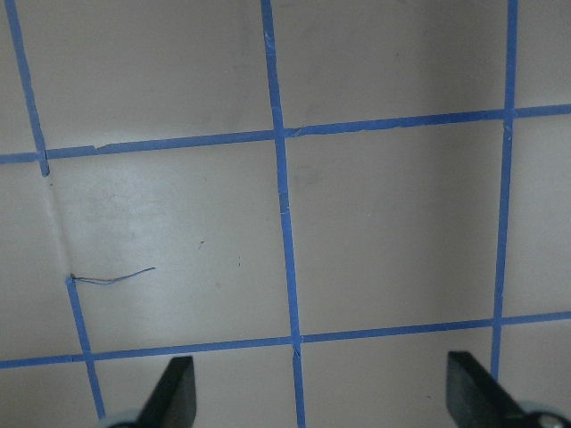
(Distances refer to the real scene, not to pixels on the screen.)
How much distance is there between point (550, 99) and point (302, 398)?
1.428 feet

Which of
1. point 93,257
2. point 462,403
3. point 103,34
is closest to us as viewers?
point 462,403

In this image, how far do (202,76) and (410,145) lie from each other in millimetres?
225

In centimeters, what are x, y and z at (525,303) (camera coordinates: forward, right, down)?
(48.5, 27.9, 10.5)

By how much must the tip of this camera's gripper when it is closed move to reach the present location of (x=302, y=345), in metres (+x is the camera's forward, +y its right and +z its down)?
(0.332, 0.006, 0.098)

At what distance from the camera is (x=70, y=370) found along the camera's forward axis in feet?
1.617

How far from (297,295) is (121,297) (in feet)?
0.654

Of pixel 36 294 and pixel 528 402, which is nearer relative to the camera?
pixel 36 294

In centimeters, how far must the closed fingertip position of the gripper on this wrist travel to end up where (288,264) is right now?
30.5

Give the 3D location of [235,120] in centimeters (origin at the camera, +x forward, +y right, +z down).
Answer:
(42.4, -5.3, -9.5)

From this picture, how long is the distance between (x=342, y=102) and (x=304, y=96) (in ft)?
0.126

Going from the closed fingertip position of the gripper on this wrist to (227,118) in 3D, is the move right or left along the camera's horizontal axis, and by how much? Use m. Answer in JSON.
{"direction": "left", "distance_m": 0.073}

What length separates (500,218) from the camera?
0.457 metres

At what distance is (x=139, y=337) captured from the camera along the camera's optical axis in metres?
0.484

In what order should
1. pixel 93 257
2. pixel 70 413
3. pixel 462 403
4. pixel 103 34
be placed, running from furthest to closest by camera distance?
pixel 70 413, pixel 93 257, pixel 103 34, pixel 462 403

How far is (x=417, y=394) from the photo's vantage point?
51.3 cm

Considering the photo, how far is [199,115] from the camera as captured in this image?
0.422 m

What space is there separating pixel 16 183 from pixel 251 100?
0.262 metres

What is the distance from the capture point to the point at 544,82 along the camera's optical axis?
0.422m

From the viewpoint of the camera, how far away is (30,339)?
1.579 feet

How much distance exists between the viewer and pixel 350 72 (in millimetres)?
415

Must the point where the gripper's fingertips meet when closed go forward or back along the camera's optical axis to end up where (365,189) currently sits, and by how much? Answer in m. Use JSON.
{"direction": "forward", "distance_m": 0.286}

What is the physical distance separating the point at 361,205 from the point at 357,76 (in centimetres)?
13.4

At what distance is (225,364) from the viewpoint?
1.626ft

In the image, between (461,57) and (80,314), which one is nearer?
(461,57)

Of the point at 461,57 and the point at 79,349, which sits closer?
the point at 461,57

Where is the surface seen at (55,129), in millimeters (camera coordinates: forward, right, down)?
(422, -236, -86)
